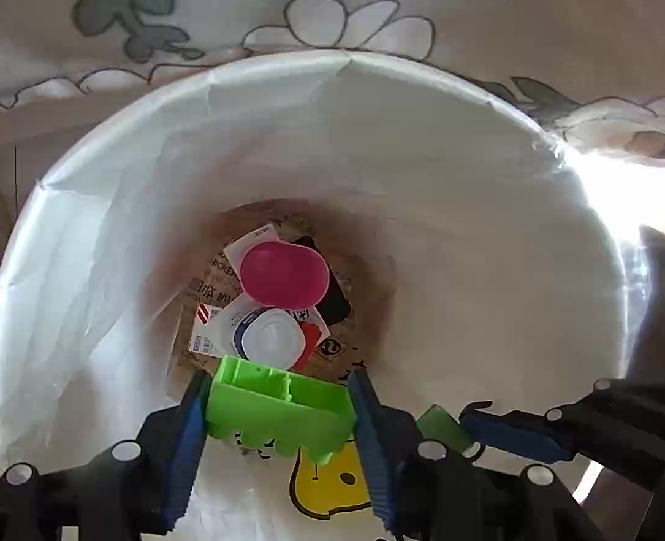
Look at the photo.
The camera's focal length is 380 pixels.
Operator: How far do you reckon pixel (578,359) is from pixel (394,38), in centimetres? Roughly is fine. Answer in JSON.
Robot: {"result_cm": 17}
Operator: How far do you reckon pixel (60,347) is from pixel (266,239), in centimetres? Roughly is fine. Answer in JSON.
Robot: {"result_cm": 24}
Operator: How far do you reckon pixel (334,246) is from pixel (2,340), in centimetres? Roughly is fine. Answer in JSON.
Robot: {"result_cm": 30}
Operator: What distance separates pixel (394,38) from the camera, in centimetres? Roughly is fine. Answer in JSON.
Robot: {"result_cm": 8}
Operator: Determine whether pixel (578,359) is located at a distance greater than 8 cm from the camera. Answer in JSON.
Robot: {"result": true}
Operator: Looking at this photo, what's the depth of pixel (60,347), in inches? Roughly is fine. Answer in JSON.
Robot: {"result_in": 3}
